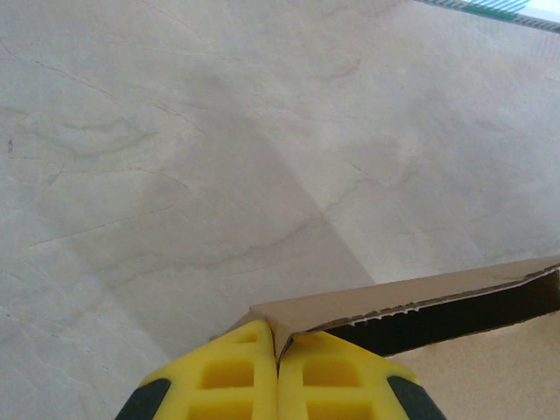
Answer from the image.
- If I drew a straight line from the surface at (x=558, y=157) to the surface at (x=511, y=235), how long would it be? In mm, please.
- 150 millimetres
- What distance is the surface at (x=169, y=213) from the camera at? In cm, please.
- The camera is 27.3 centimetres from the surface at (x=169, y=213).
